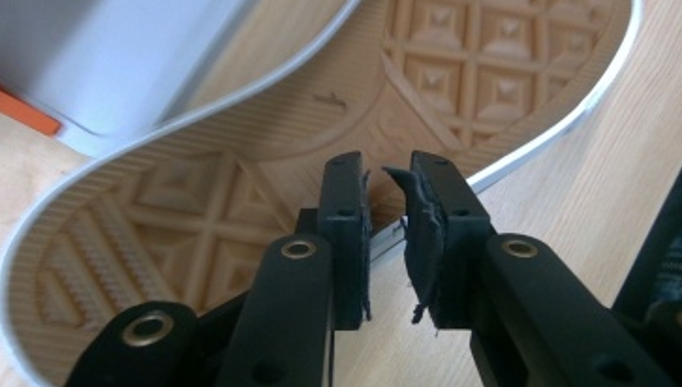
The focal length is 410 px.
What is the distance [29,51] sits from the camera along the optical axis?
181 millimetres

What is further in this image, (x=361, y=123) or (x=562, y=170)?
(x=562, y=170)

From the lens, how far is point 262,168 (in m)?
0.146

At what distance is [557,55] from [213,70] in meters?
0.148

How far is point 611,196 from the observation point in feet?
0.622

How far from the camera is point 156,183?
0.135m

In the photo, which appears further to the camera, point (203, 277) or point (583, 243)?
point (583, 243)

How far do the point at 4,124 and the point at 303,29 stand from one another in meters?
0.137

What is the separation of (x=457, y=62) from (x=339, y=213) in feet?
0.337

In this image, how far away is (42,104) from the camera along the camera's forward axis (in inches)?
7.03

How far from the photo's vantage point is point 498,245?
0.077 meters

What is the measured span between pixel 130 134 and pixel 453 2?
14.5 cm

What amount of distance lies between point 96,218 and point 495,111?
0.466 ft

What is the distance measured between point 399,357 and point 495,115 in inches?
4.37

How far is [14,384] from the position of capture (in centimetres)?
17.3

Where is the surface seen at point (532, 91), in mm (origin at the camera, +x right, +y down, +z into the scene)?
(76, -40, 158)

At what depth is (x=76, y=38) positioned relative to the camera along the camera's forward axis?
0.598ft

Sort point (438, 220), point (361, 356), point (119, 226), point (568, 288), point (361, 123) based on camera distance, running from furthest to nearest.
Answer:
1. point (361, 356)
2. point (361, 123)
3. point (119, 226)
4. point (438, 220)
5. point (568, 288)

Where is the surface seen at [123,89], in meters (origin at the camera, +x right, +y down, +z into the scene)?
(-0.094, -0.045, 0.180)

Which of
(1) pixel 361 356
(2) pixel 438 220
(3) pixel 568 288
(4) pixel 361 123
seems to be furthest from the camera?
(1) pixel 361 356

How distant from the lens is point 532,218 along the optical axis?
0.187 m

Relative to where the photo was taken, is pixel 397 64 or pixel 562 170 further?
pixel 562 170

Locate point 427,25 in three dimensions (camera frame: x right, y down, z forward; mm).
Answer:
(35, -68, 163)
